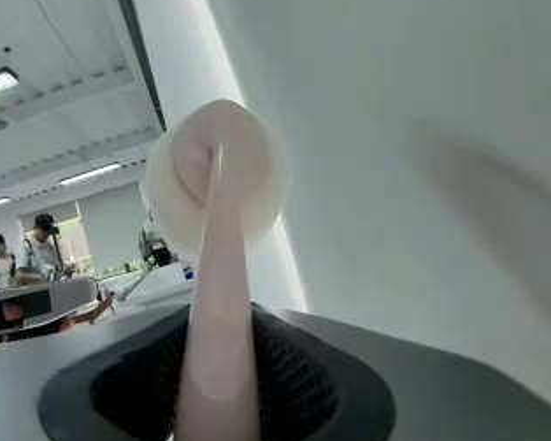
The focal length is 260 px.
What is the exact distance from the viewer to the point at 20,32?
0.83m

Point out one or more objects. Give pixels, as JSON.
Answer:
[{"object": "handle", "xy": [213, 338]}]

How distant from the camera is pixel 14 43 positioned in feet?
2.86

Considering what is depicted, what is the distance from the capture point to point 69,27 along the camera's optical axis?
3.319 feet

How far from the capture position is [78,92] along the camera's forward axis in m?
1.54

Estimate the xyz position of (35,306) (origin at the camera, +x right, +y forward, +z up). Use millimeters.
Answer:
(-184, 158, -79)

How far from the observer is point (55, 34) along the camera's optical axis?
100.1 cm

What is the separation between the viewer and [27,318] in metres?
0.15

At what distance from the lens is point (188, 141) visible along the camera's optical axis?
14.2 cm

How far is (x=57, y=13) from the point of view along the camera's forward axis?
87.5cm
